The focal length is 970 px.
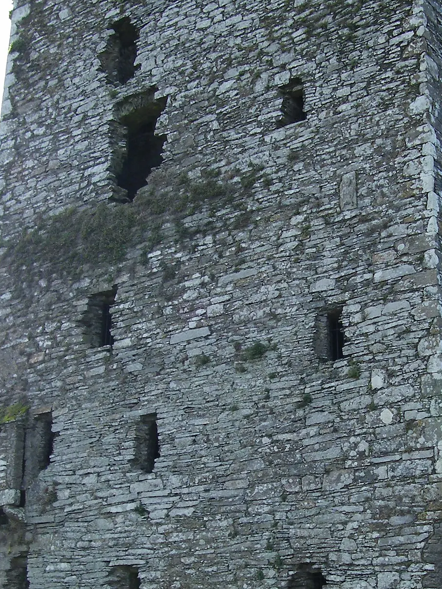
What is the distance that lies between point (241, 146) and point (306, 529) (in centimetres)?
588

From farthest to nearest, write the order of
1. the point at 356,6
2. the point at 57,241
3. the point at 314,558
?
the point at 57,241
the point at 356,6
the point at 314,558

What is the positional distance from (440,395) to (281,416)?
230cm

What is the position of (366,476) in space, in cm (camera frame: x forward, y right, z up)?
(1147, 175, -220)

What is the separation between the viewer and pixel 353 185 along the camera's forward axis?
1300cm

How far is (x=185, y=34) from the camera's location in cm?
1618

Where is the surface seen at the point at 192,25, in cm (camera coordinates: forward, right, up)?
(1614, -43, 435)

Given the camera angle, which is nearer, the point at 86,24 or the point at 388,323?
the point at 388,323

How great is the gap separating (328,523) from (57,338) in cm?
620

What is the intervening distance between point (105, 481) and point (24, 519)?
1.72 metres

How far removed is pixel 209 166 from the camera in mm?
14970

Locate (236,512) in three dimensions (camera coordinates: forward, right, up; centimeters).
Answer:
(1263, 20, -287)

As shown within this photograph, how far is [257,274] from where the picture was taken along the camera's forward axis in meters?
13.7

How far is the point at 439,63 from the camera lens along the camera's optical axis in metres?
13.4

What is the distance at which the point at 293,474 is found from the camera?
1221 cm

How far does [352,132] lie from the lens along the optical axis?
13.3 meters

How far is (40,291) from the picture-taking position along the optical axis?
16631mm

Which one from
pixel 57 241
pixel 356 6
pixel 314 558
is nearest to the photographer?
pixel 314 558

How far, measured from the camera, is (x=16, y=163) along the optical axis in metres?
18.1

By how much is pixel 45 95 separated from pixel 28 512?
7.53 m

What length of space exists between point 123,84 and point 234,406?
6.50 meters

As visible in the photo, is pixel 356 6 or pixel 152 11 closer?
pixel 356 6

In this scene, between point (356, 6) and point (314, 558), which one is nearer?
point (314, 558)
